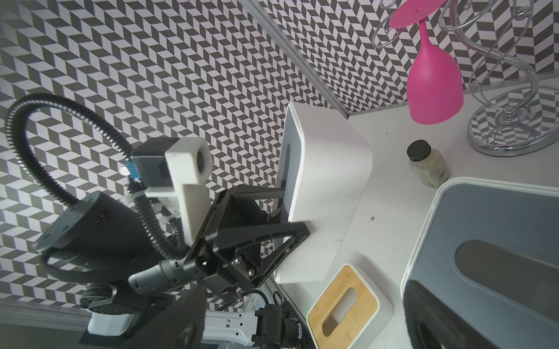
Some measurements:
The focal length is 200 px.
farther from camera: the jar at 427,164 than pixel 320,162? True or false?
True
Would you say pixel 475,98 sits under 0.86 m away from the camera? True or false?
True
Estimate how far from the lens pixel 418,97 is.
Maybe 0.336 m.
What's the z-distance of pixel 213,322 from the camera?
0.453 m.
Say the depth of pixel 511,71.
Close to 0.438 m.
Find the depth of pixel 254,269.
0.181 m or so.
